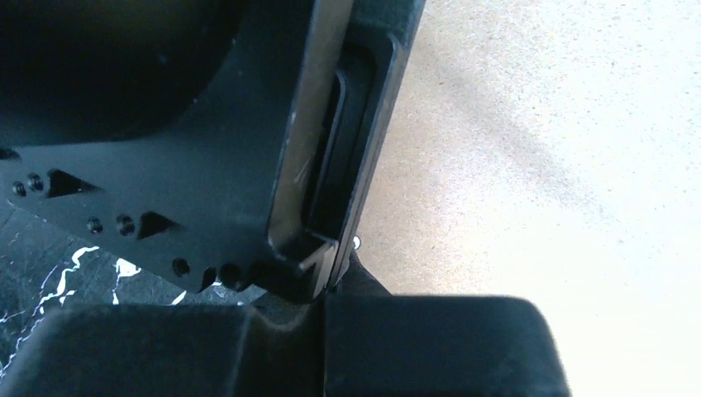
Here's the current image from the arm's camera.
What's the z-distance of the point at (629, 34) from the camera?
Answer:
13.1 cm.
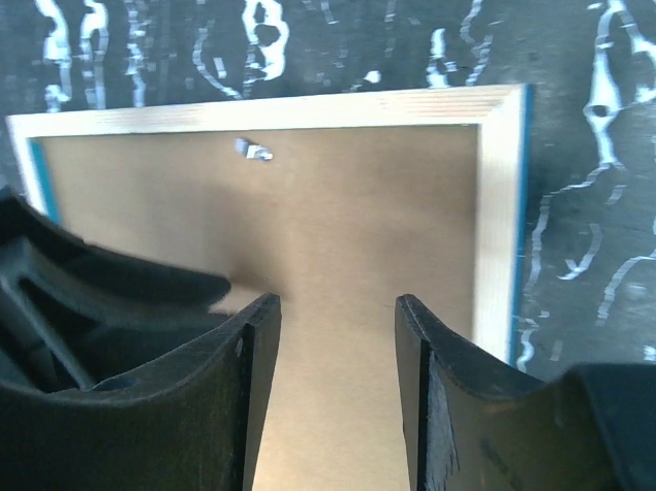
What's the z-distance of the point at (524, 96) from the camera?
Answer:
16.6 cm.
